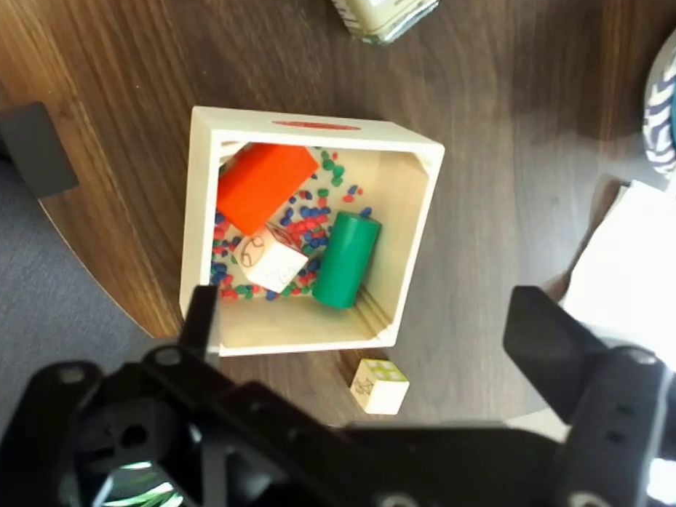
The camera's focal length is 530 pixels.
Prompt: Estimate the camera's range to the box. [cm] Round it. Say it as you would aloud.
Response: thirty-three centimetres

Prompt: Estimate the camera's range to the orange-red block. [cm] Round it. Say it as you would aloud.
Response: thirty centimetres

Prompt: Estimate the camera's range to the wooden cube. [cm] Round it. Say it as you would aloud.
Response: thirty-three centimetres

Prompt: Estimate the camera's range to the green cylinder. [cm] Round it. Say it as you would aloud.
Response: thirty-five centimetres

Prompt: Looking at the picture, what's the actual width of the green cylinder in cm? Round it. Say it as you would aloud.
Response: three centimetres

Prompt: Tell me how long the green cylinder is, end to end. [cm] Round it. Say it as you would aloud.
Response: six centimetres

